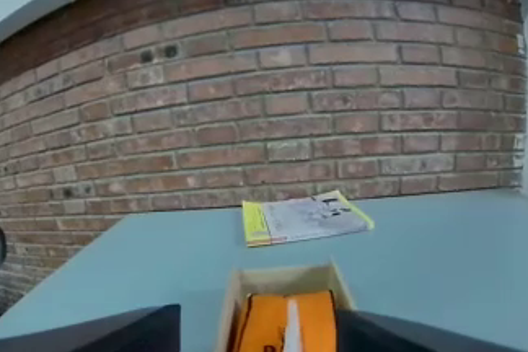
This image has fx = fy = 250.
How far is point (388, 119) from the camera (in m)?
0.580
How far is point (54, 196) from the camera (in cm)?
73.1
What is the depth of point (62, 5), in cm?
50.0
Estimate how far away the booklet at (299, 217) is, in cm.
56.1
